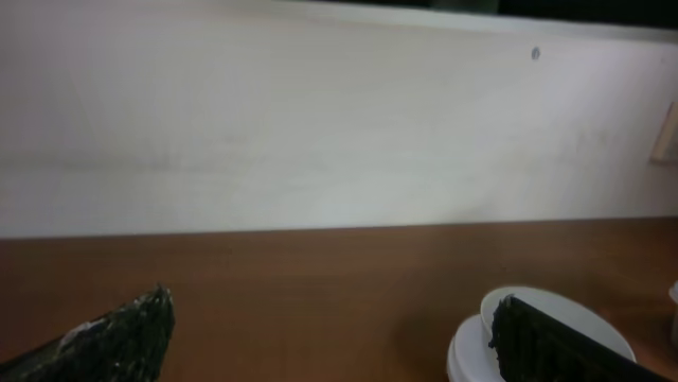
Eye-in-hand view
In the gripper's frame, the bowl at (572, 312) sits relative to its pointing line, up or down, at 19 centimeters down.
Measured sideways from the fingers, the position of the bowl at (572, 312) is 23 centimeters right.
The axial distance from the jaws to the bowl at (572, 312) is 18 centimeters.
